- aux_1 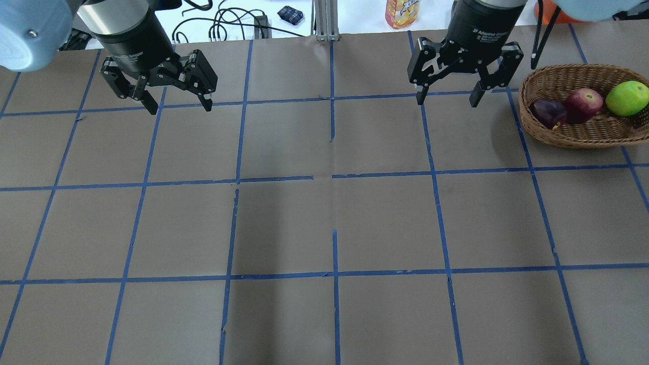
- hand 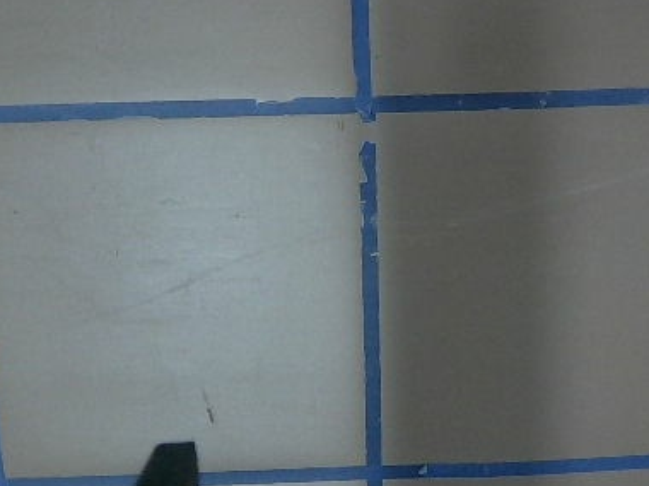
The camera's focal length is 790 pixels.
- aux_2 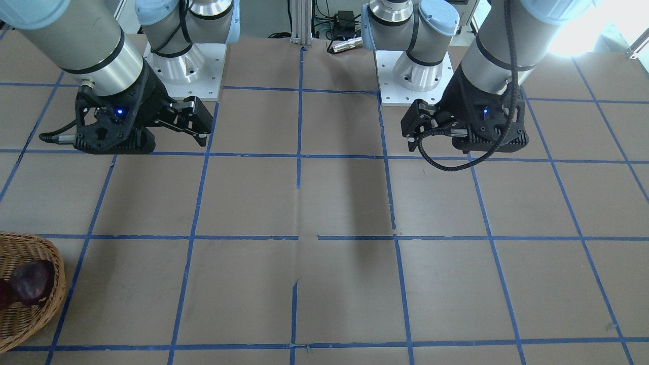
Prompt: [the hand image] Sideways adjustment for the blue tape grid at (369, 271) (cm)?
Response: 1.7 cm left

